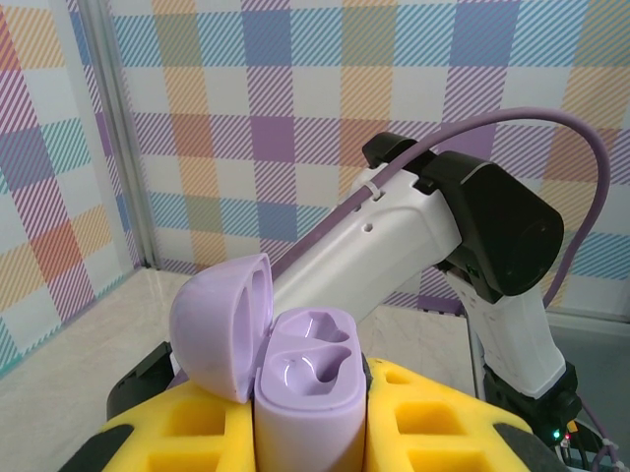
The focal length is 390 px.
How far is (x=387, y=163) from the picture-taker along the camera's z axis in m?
0.245

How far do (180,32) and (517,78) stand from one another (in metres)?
0.590

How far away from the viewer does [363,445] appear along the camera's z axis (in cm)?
6.7

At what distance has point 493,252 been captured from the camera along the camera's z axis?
227mm

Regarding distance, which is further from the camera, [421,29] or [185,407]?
[421,29]

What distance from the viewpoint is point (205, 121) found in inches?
30.57

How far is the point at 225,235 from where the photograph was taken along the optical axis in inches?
34.86

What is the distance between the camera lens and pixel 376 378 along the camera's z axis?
3.00 inches

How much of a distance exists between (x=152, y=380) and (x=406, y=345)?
51.1 centimetres

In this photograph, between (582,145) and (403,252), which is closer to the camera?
(403,252)

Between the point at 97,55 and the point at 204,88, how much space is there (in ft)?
0.695

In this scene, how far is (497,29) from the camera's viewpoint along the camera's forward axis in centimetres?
58.1

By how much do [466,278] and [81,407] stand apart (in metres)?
0.554

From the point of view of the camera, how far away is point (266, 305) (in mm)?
92

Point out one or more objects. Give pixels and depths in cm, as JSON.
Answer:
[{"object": "charging case", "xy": [305, 380], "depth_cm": 7.4}]

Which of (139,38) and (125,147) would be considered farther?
(125,147)

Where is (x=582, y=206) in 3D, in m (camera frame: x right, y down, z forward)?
(0.466, -0.052, 0.653)

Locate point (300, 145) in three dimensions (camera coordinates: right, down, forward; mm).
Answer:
(-17, -178, 744)
